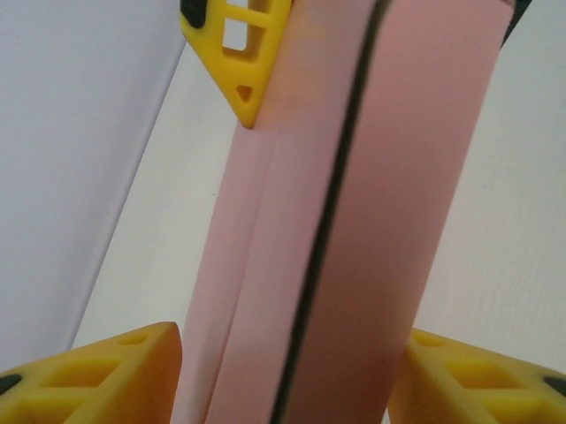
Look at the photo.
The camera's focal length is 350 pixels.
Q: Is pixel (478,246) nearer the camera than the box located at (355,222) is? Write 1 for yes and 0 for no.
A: 0
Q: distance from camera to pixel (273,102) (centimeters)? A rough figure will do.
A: 9 cm
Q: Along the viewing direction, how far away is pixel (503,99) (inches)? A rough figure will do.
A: 8 in
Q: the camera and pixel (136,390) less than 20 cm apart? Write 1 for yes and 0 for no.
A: 1
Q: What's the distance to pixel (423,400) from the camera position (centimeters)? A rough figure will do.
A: 7 cm
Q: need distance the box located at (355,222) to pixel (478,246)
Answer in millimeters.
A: 165 mm
